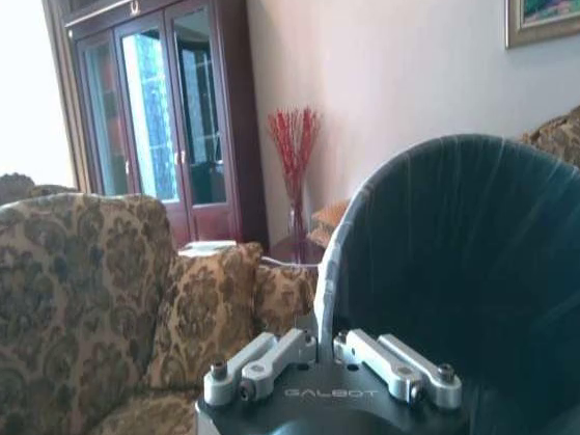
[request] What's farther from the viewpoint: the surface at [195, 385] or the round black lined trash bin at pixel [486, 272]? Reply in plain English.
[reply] I think the surface at [195, 385].
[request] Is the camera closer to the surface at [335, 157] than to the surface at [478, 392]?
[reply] no
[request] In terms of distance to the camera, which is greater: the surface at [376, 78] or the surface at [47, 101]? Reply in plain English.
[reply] The more distant is the surface at [47, 101].
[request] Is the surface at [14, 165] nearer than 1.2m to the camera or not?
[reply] no
